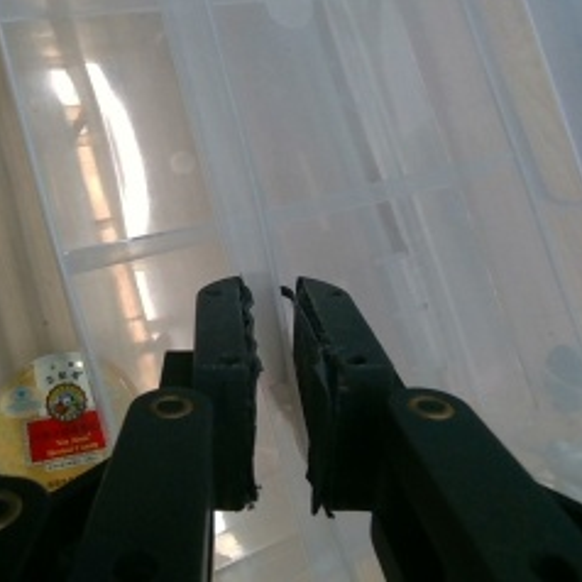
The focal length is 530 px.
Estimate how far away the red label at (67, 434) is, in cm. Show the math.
Real span: about 3.2 cm
Opposite edges: (29, 443), (101, 428)
Apparent span = sqrt((101 - 29)^2 + (443 - 428)^2) = 74 px
Depth = focal length * real span / apparent span = 530 * 3.2 / 74 = 22.9 cm
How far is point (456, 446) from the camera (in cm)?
6.4
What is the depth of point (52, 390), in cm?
24.3
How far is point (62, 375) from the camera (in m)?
0.246
